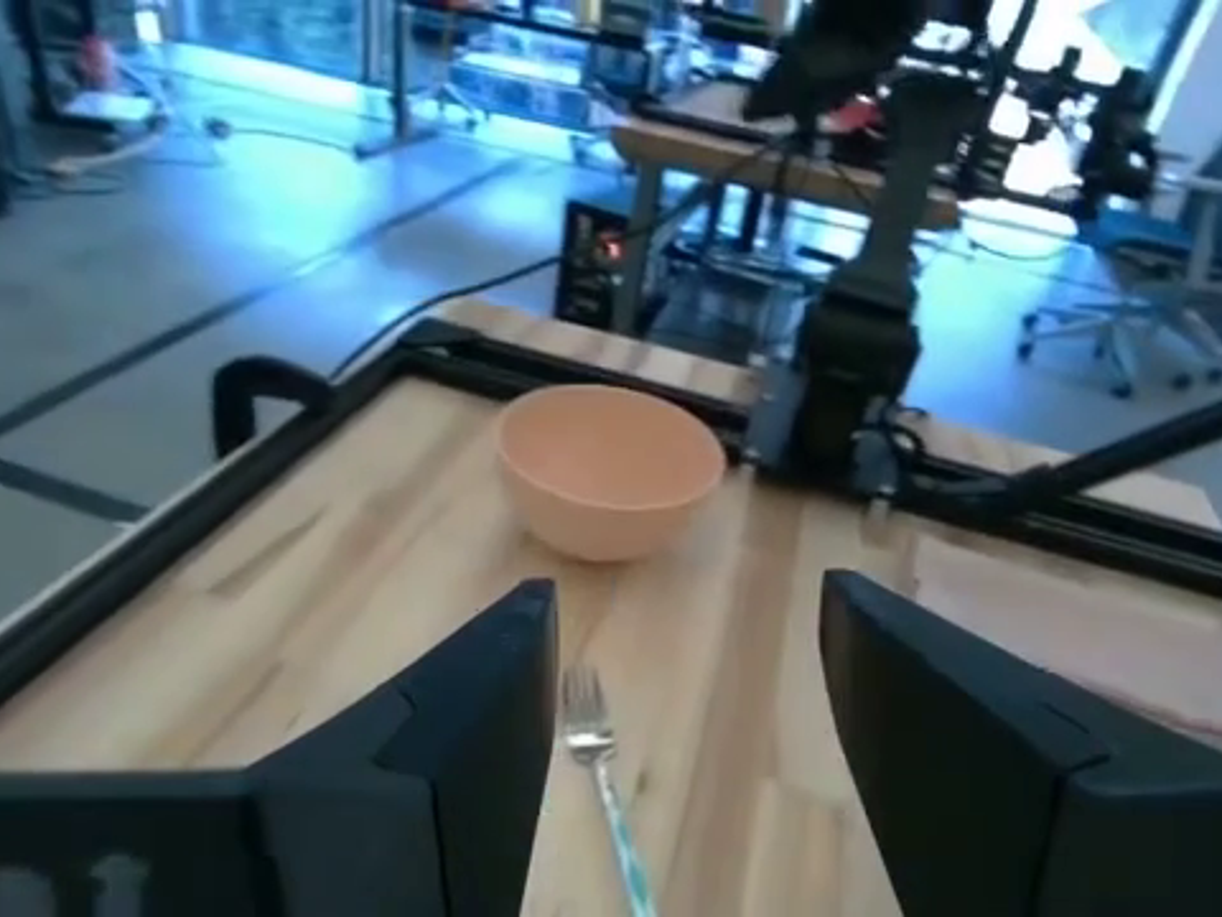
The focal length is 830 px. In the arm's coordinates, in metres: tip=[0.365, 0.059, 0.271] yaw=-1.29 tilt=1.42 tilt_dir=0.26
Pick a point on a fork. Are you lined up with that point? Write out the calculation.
Fork: at (586, 727)
Spot straight below the gripper: below the image
Error right in the image: about 0.020 m
Error up in the image: about 0.227 m
Image right, in the arm's axes = (cos(yaw), sin(yaw)) = (cos(-1.29), sin(-1.29)) = (0.277, -0.961)
Image up, in the arm's axes = (-sin(yaw), cos(yaw)) = (0.961, 0.277)
Move = error right * image right + error up * image up = 0.020 * (0.277, -0.961) + 0.227 * (0.961, 0.277) = (0.224, 0.044) m
Target = tip + move = (0.365, 0.059) + (0.224, 0.044) = (0.589, 0.103) m
Distance to move = sqrt(0.224^2 + 0.044^2) = 0.228 m
Lined up (within 0.02 m)? 0.228 >= 0.02, so no
